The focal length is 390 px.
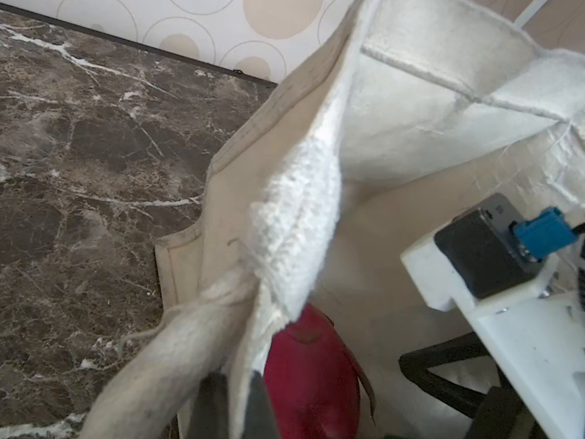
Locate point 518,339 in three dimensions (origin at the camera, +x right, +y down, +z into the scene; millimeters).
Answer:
(83, 41, 168)

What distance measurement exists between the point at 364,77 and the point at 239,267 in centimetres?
10.2

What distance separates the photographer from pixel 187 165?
407 millimetres

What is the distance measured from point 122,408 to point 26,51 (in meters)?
0.45

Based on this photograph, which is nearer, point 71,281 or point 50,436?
point 50,436

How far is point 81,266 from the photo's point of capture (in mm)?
306

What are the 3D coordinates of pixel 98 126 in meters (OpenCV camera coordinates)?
(-0.205, -0.091, 0.375)

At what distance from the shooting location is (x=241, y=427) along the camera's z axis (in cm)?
7.5

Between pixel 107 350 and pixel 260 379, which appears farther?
pixel 107 350

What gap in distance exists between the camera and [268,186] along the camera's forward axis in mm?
85

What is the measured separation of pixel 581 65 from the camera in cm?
17.1

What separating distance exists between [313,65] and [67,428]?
273mm

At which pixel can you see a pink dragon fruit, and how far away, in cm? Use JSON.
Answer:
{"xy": [310, 384], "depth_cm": 27.4}

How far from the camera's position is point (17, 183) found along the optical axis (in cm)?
30.9

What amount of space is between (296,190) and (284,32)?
498 mm

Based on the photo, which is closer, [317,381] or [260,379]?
[260,379]

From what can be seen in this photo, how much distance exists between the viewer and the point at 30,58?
374 millimetres

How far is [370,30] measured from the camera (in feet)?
0.45
